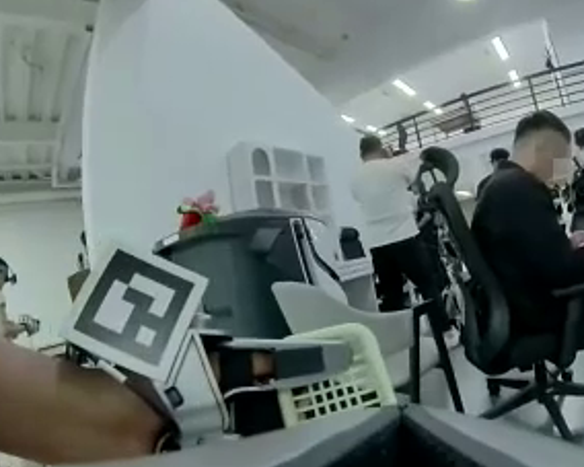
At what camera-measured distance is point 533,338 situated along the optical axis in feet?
2.352

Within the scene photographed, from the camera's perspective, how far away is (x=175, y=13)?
2.717m

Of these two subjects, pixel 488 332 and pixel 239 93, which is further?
pixel 239 93

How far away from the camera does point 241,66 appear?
3.137 m

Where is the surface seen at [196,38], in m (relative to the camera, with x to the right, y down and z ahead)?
(-0.992, -1.807, 2.830)

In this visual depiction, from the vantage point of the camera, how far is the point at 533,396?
85.2cm

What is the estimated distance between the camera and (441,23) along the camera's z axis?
506.8 cm

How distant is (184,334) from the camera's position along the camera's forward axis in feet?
0.574

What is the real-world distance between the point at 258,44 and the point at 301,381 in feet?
12.642

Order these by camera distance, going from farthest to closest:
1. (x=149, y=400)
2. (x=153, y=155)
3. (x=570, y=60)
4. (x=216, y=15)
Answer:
(x=570, y=60), (x=216, y=15), (x=153, y=155), (x=149, y=400)

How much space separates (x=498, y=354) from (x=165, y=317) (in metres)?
0.984

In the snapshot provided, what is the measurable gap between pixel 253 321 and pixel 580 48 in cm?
663.8

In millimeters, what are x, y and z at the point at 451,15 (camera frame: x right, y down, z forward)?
(2704, -4328, 4801)

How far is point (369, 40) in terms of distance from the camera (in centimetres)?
601.4

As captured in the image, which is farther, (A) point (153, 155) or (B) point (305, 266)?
(A) point (153, 155)

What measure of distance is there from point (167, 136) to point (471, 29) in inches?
235.80

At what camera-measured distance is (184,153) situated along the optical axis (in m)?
2.579

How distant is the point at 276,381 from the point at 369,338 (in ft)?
0.289

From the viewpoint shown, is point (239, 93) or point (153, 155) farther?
point (239, 93)

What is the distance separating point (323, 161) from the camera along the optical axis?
353.1 centimetres

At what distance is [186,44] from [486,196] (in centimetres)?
295.8

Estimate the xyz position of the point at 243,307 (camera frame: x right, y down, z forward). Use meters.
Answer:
(-0.182, 0.266, 1.160)

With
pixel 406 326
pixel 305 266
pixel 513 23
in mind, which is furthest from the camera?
pixel 513 23
